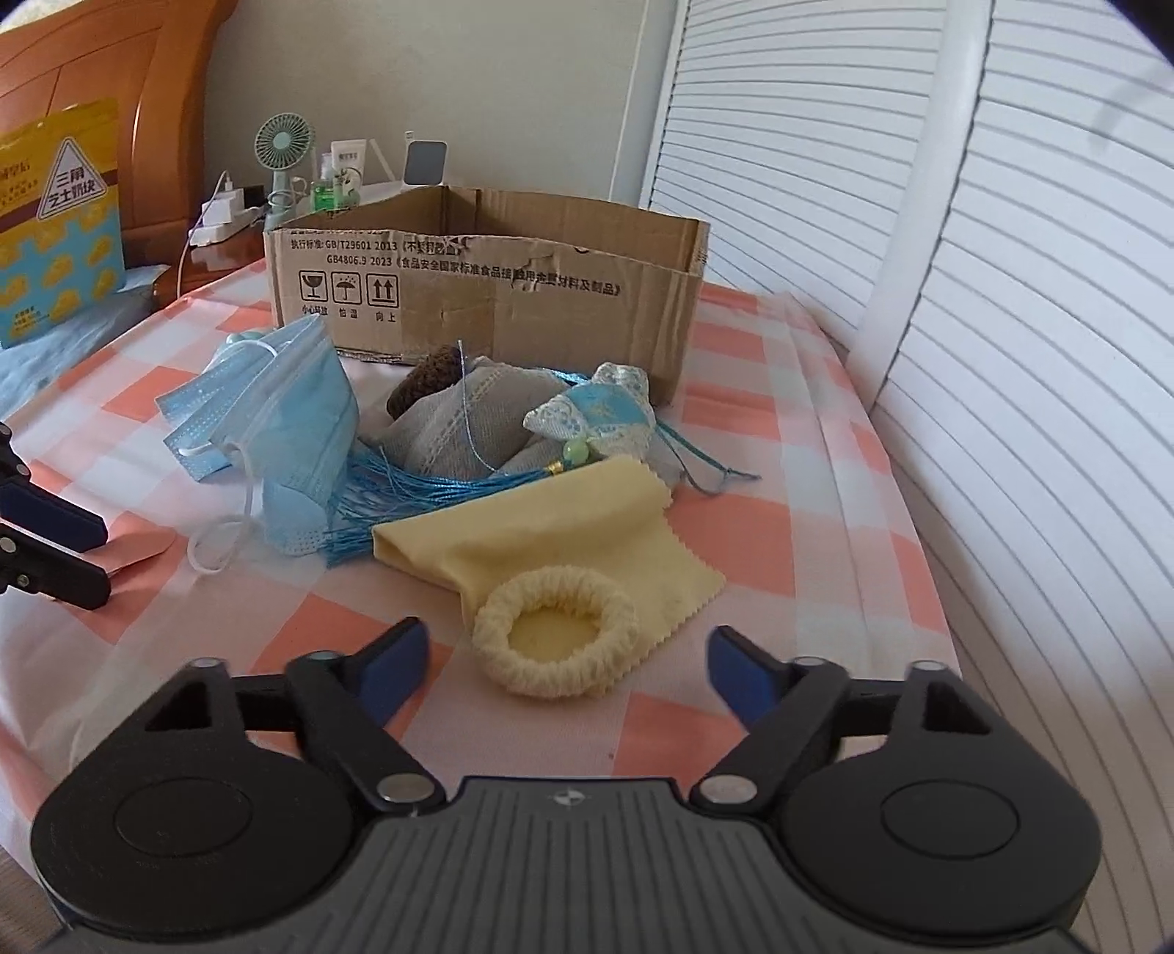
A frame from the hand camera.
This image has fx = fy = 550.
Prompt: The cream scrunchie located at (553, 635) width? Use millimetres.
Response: 48 millimetres

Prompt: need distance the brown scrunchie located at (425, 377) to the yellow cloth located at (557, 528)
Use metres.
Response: 0.105 metres

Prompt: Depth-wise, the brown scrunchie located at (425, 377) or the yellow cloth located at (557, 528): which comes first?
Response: The yellow cloth

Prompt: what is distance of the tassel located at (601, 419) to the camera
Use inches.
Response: 8.5 inches

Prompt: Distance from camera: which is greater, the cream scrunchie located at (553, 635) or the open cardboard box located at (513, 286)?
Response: The open cardboard box

